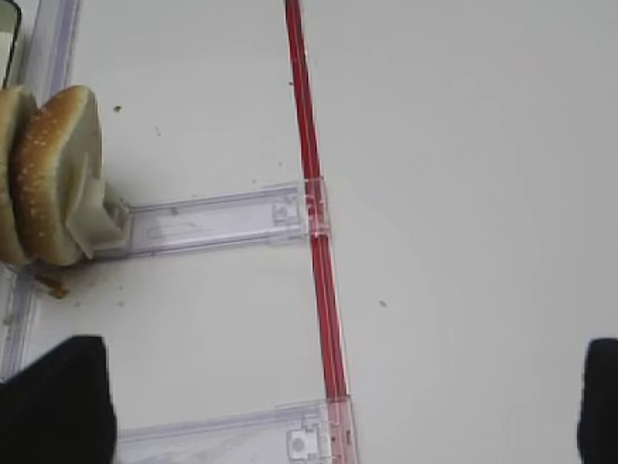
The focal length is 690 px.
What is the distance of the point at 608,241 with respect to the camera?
0.373m

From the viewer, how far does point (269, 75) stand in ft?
1.524

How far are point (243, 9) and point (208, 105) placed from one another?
95mm

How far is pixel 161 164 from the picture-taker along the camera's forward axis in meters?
0.431

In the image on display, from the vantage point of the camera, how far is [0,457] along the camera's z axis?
0.292 feet

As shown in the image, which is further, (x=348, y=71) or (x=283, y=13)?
(x=283, y=13)

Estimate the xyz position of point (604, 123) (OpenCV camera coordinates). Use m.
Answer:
(0.182, -0.067, 0.416)

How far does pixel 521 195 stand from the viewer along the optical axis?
0.394 m

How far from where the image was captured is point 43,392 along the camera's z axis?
0.325ft

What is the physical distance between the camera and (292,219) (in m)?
0.400

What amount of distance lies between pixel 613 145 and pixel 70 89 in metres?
0.311

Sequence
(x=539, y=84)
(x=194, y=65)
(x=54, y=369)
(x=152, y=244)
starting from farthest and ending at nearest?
(x=194, y=65) > (x=539, y=84) > (x=152, y=244) > (x=54, y=369)

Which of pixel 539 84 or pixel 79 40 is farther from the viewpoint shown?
pixel 79 40

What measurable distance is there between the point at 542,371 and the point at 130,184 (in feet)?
0.846

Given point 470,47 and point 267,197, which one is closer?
point 267,197

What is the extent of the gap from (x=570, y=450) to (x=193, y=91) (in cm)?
31.3

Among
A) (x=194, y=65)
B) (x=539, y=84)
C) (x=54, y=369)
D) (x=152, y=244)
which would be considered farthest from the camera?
(x=194, y=65)

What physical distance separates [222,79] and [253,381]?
213mm

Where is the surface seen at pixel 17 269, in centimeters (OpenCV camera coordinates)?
(-16.1, 2.0, 39.8)

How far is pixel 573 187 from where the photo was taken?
394 mm

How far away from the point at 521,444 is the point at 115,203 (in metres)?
0.244

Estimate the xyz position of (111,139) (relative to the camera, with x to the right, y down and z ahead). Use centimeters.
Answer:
(-12.6, -5.9, 44.7)

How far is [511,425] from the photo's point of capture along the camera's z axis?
327 mm
